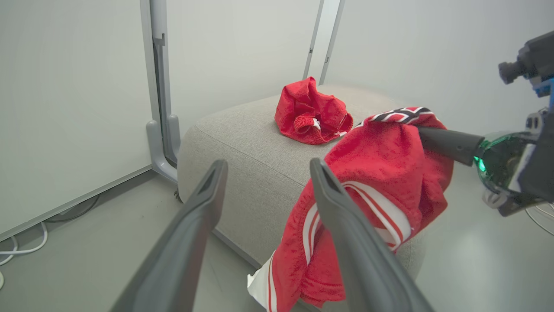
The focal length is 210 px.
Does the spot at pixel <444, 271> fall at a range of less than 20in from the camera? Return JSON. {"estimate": false}
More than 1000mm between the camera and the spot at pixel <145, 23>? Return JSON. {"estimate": false}
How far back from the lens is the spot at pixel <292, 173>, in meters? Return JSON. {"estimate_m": 0.383}
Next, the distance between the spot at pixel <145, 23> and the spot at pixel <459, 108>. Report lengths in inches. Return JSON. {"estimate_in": 54.9}
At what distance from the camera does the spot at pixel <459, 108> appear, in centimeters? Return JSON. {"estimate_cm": 105.4}
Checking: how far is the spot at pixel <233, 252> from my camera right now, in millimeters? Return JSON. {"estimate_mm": 603}
